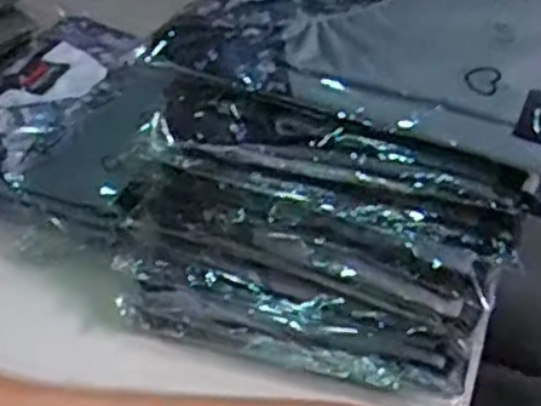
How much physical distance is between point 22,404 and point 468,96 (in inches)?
10.02

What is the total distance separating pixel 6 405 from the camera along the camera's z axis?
1.283 ft

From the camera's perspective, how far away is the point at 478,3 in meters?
0.459

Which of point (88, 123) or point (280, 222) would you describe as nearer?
point (280, 222)

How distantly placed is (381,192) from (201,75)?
108mm

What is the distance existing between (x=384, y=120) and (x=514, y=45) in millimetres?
90

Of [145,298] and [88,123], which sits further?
[88,123]

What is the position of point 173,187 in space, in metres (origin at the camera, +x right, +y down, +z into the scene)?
(-0.053, -0.009, 0.460)

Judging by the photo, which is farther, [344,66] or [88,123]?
[88,123]

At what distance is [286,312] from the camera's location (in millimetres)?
463

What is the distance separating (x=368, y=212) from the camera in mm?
417

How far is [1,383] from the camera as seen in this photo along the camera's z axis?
396 mm

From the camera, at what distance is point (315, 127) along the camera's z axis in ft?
1.330

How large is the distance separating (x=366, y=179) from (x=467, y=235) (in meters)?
0.056

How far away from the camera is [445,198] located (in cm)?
39.9

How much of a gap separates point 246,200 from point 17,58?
30.0 cm

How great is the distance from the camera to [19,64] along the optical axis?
0.651 m

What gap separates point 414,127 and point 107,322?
23.1 cm

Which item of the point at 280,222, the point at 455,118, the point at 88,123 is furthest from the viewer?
the point at 88,123

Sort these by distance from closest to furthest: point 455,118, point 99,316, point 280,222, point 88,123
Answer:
point 455,118 → point 280,222 → point 99,316 → point 88,123

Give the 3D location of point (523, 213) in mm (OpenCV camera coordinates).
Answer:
(118, 5, 389)

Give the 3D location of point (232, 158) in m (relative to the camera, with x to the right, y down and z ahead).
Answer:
(-0.019, -0.023, 0.427)

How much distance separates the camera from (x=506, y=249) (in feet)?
1.319
